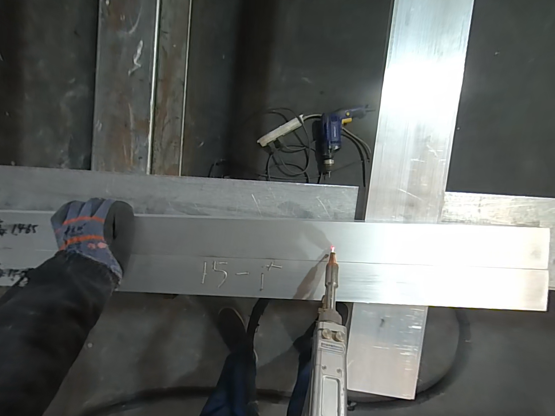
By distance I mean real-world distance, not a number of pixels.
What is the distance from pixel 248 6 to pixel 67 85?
0.769 meters

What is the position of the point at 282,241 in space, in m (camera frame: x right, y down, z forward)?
(0.008, 0.051, 0.423)

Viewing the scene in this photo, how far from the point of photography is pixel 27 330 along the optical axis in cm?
28.7

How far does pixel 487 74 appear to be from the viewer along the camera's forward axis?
1006 mm

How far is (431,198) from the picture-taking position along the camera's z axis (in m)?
0.441

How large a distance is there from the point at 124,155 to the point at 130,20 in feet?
0.825

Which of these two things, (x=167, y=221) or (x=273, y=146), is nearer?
(x=167, y=221)

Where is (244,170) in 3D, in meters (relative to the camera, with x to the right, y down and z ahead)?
(-0.130, -0.148, 1.103)

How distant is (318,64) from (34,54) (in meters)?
1.101

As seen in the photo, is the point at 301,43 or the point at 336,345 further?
the point at 301,43

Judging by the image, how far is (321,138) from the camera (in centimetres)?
106.2

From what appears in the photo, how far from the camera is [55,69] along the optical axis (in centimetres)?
108.9

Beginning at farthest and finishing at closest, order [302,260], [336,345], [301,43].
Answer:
[301,43] > [302,260] > [336,345]

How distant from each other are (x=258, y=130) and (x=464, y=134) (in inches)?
31.61

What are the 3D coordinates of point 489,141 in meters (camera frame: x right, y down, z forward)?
(0.778, -0.244, 1.022)

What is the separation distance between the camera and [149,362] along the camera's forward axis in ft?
3.864

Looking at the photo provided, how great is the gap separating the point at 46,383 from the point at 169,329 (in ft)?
3.250

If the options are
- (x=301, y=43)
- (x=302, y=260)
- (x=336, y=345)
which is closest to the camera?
(x=336, y=345)

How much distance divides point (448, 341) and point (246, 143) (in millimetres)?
1135

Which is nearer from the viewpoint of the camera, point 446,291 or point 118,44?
point 446,291

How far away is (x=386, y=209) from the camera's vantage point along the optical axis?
44.7 cm

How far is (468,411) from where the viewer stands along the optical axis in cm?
111.5

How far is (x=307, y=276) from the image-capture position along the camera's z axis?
42.3 centimetres
